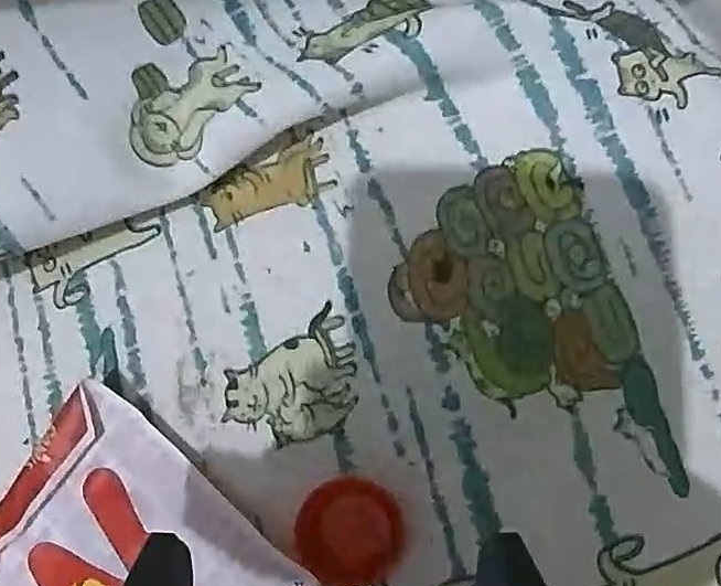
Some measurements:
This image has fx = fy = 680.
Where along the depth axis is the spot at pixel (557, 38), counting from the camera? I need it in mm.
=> 203 mm
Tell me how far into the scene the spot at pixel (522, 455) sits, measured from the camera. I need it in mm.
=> 178 mm
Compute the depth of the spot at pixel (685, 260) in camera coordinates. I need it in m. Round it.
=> 0.19 m
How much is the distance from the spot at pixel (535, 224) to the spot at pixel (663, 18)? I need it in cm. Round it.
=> 9 cm
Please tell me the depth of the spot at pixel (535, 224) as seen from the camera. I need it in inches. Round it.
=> 8 in
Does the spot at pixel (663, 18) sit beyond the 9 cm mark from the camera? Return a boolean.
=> true
